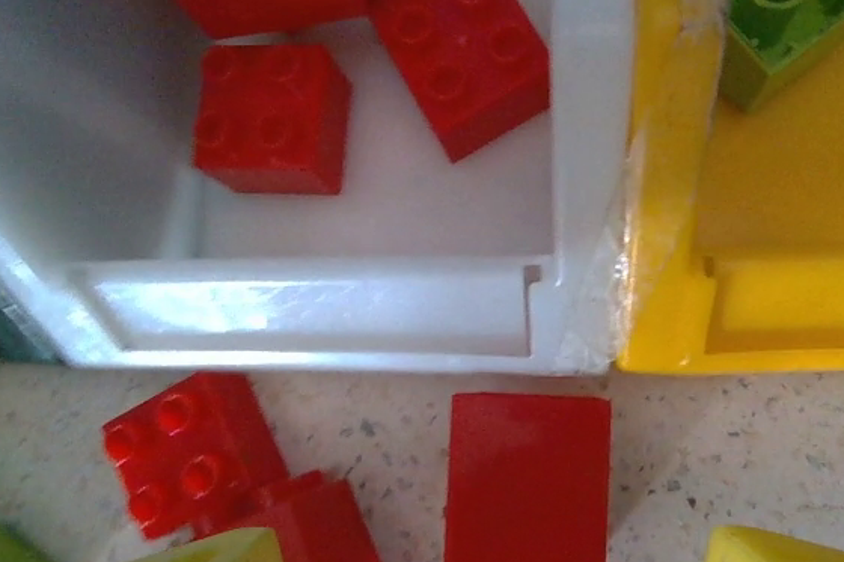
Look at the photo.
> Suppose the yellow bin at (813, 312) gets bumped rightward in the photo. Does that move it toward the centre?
no
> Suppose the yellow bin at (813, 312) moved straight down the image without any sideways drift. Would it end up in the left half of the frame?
no
